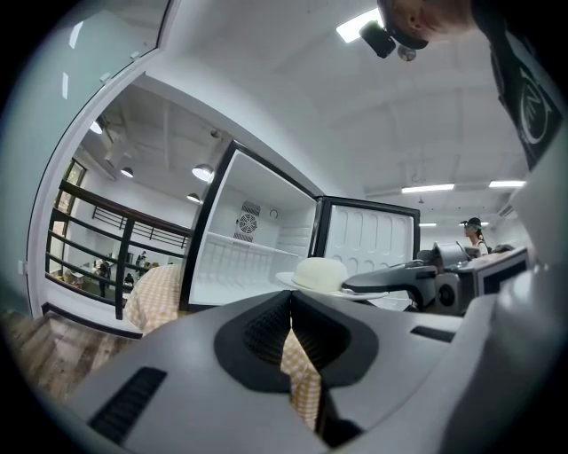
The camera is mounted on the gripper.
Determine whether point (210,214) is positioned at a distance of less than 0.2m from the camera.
No

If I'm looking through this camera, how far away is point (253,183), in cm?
48.1cm

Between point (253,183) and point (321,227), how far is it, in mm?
305mm

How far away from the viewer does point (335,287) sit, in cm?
14.3cm

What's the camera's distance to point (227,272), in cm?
50.5cm

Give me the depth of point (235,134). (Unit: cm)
131.0cm

